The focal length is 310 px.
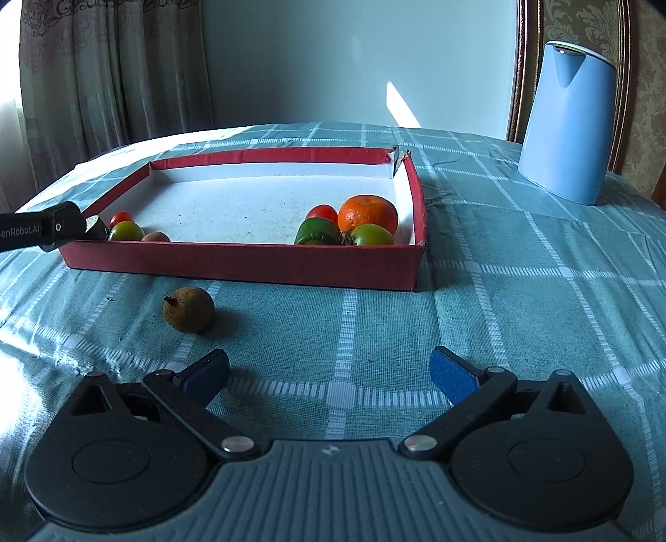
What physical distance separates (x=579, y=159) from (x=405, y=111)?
75.9cm

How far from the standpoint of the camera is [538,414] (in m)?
0.058

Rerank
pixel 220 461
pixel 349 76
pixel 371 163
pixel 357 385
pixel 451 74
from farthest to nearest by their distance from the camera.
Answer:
pixel 349 76 > pixel 451 74 > pixel 371 163 > pixel 357 385 > pixel 220 461

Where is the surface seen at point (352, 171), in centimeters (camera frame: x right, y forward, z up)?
(2.4, 32.6, 11.7)

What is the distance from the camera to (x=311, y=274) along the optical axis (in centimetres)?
18.9

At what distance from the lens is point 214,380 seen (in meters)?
0.113

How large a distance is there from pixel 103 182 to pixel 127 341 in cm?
39.7

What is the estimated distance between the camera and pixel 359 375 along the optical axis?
14.6 centimetres

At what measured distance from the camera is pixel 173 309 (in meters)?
0.153

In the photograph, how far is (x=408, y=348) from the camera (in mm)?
158

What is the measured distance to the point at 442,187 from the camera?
0.317 meters

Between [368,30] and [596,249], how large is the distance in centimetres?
98.8

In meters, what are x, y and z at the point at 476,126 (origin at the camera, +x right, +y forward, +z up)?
(0.481, 0.854, 0.502)

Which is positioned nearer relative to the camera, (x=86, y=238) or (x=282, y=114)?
(x=86, y=238)

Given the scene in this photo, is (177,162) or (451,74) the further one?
(451,74)

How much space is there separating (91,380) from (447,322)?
0.172 m

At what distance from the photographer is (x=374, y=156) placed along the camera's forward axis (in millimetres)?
319

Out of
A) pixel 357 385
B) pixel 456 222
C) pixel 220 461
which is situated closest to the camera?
pixel 220 461

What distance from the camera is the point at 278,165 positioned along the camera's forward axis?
330 mm

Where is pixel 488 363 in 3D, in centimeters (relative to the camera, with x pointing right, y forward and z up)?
(8.3, 14.5, -4.4)

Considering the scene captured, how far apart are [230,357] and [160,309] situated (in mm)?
68

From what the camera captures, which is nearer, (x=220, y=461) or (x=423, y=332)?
(x=220, y=461)

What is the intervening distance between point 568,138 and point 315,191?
0.347m
